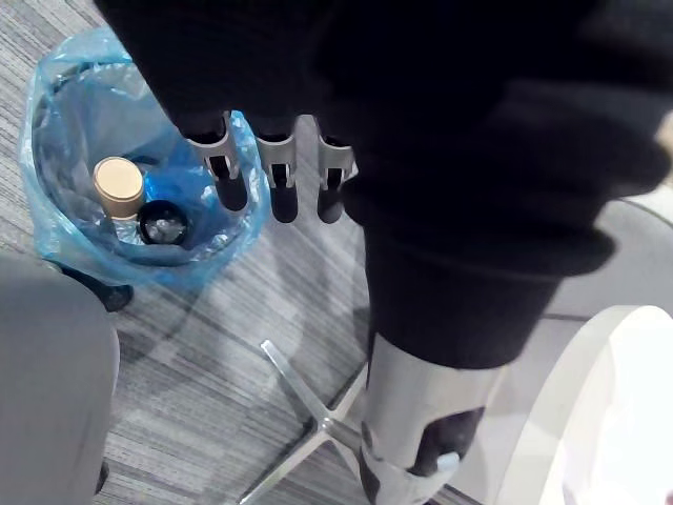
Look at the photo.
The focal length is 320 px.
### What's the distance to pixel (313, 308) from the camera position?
71.0 cm.

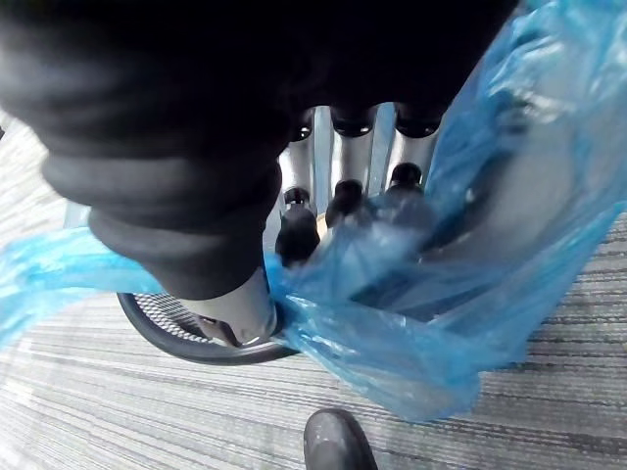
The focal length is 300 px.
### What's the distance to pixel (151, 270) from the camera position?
7.5 cm.

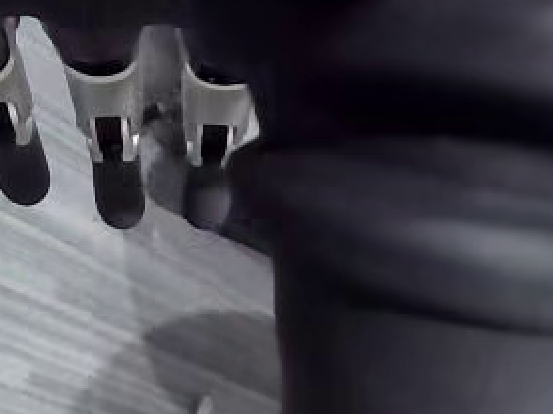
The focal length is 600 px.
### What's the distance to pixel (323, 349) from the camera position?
6.7 cm.

